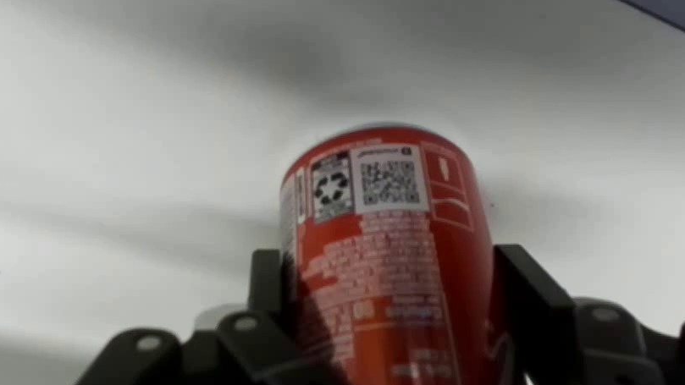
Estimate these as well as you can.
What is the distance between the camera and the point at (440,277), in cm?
approx. 14.2 cm
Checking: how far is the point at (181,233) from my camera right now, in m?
approx. 0.202 m
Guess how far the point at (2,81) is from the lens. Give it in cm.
approx. 15.1 cm
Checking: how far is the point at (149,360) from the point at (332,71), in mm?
approx. 84 mm
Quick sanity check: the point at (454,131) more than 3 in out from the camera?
yes
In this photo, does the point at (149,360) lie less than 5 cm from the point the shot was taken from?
no
